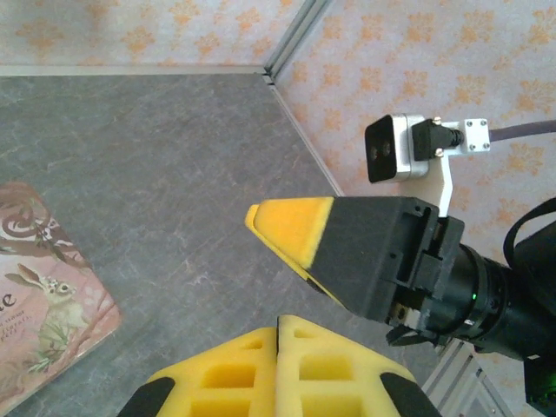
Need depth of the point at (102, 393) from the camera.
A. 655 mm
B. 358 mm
B
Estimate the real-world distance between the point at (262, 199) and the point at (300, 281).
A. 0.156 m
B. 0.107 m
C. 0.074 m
A
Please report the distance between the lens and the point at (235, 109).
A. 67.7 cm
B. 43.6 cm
A
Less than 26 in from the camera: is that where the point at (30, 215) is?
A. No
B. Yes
B
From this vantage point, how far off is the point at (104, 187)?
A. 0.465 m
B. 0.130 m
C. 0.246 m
A
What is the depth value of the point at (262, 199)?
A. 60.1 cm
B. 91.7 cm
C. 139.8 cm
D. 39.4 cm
A
